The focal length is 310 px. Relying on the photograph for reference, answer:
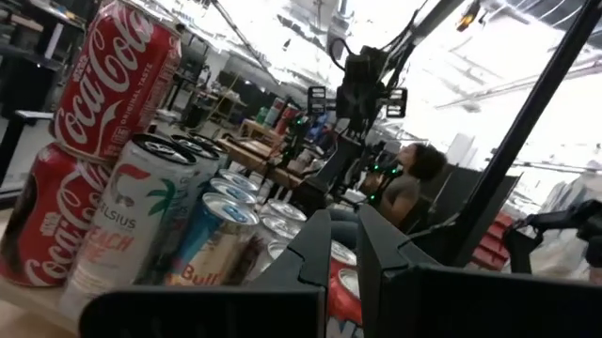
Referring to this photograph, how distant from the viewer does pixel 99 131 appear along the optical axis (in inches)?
9.14

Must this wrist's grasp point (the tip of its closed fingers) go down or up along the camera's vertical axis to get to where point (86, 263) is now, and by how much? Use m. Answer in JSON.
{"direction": "down", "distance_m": 0.054}

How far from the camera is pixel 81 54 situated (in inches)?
8.90

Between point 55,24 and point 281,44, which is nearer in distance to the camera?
point 55,24

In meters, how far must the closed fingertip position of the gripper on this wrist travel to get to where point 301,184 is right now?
0.661

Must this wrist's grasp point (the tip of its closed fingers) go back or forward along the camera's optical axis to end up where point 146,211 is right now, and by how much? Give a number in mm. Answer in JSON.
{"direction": "forward", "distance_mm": 127}

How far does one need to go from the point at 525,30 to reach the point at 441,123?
6.403 ft

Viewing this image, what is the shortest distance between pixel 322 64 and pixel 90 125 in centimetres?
544.4

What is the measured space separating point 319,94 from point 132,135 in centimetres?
40.2

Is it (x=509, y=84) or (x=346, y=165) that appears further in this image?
(x=509, y=84)

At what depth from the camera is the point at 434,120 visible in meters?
4.803

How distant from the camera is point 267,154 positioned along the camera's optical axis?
6.551 ft

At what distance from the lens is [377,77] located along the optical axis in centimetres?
59.0

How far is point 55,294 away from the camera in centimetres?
25.2

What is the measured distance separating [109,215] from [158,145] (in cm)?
6.5

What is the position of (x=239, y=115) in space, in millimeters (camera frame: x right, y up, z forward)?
(-1147, 1007, 5509)

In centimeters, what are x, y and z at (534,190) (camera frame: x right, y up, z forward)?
(296.2, -23.8, 384.8)

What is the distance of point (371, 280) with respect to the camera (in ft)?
0.234

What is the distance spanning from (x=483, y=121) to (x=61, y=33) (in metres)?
5.750

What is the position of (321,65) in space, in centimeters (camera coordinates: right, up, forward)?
(32.3, 187.2, 534.9)

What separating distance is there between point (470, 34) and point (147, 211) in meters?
4.073

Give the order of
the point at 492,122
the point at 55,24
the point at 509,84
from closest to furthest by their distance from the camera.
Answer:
1. the point at 55,24
2. the point at 509,84
3. the point at 492,122

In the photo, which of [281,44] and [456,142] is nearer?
[456,142]

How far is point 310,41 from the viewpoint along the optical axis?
5.238 metres

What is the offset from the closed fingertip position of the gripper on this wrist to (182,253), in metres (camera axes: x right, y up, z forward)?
(-0.108, -0.047, 0.137)

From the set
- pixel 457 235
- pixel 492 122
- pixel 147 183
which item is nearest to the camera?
pixel 147 183

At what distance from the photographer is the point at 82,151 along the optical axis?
0.233 meters
